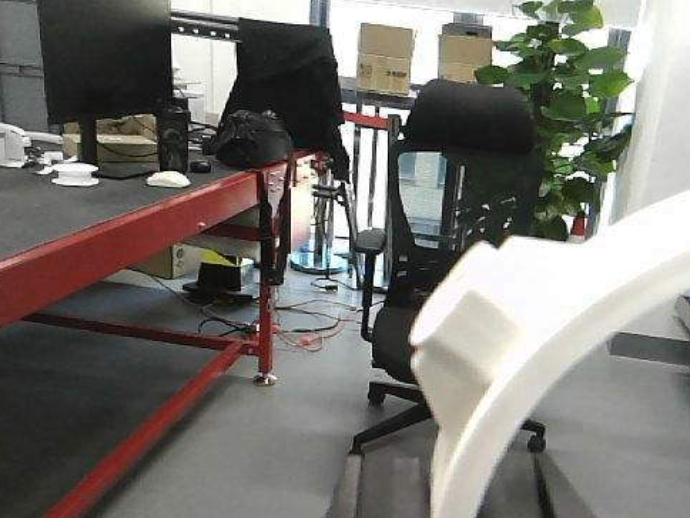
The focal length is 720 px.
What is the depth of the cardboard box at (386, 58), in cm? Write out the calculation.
Actual size ≈ 23.4 cm
Edges: (358, 56), (410, 61)
Apparent size = √((410 - 358)² + (61 - 56)²) = 52 px
Distance from the camera = focal length · actual size / apparent size = 720 · 23.4 / 52 = 324.0 cm
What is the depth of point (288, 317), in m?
3.08
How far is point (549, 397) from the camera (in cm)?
262.1
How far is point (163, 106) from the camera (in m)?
1.86
